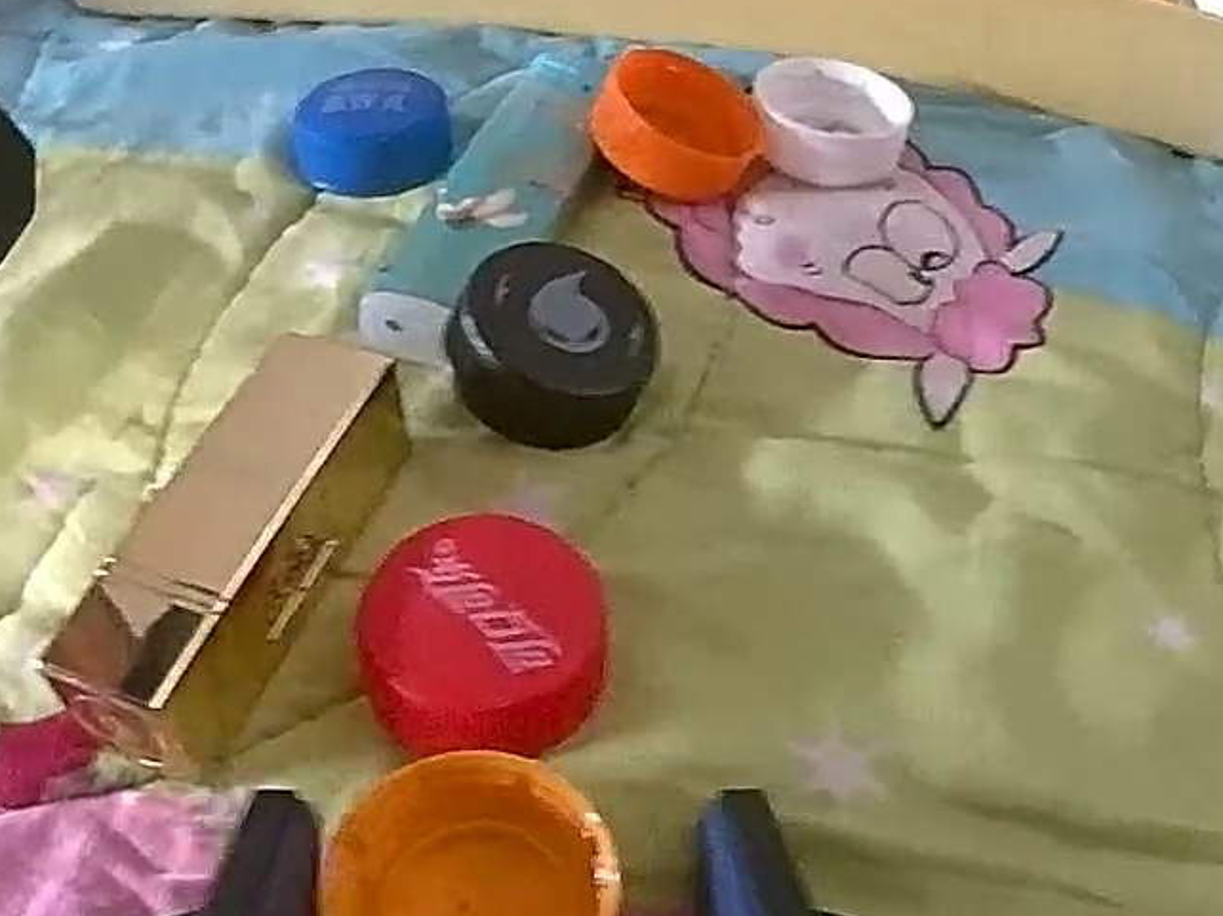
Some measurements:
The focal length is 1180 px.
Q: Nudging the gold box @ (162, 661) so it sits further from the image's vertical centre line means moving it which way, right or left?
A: Left
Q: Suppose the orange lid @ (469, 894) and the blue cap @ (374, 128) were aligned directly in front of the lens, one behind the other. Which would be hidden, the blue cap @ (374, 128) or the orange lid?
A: The blue cap
